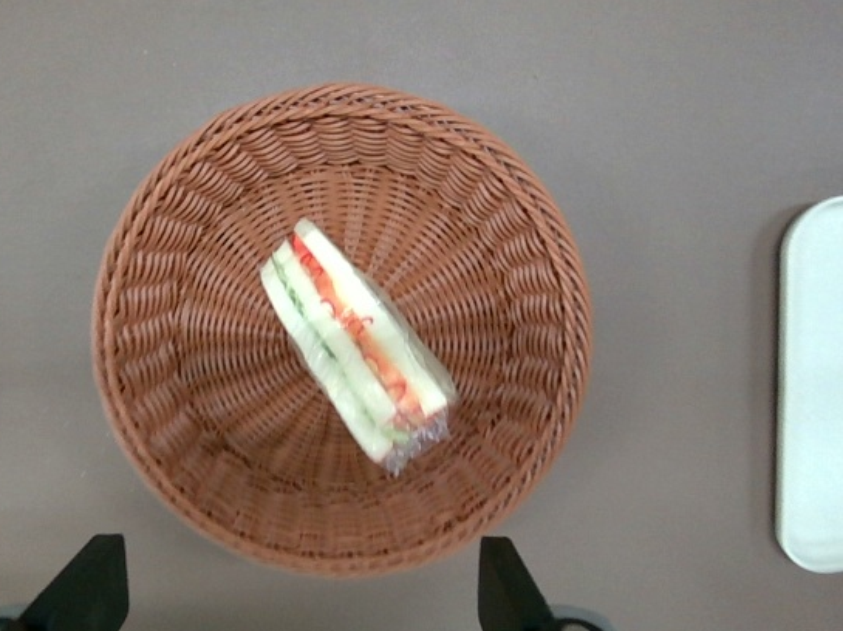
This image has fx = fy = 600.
From the image, the width of the round reddish-brown basket at 221,421 is estimated at 28.7 cm.
From the lens, the round reddish-brown basket at 221,421 is about 40.6 cm away.
